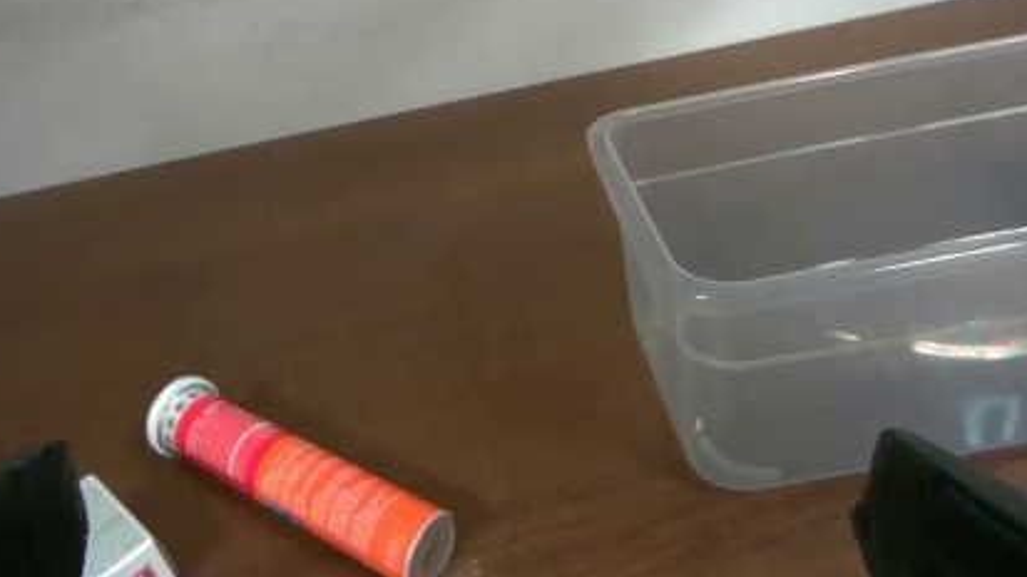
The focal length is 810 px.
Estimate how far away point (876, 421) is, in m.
0.27
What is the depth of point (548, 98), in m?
0.60
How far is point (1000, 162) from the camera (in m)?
0.36
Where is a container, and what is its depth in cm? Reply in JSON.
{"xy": [888, 282], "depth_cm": 23.2}
